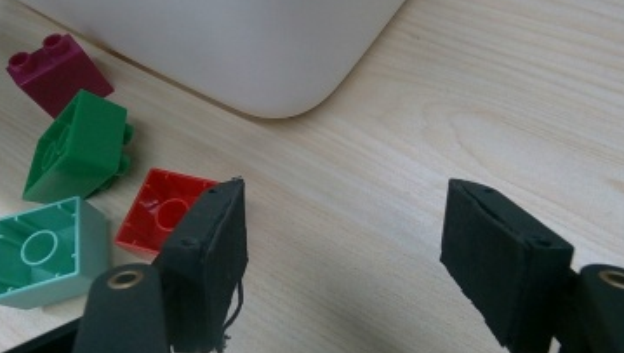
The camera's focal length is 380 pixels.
Which of these two is further from the camera: the point at (37, 178), the point at (400, 313)?

the point at (37, 178)

Is the point at (360, 216) more distant from the camera than 6.9 centimetres?

yep

Tell me how far into the scene the point at (350, 258) sits, measured from the camera. Roughly is fine. Say it as you would aloud.

fifteen centimetres

Estimate how far the point at (327, 110) lies from the point at (218, 0) in the physical scene. Roughly is fine. Say it as you would aloud.

eight centimetres

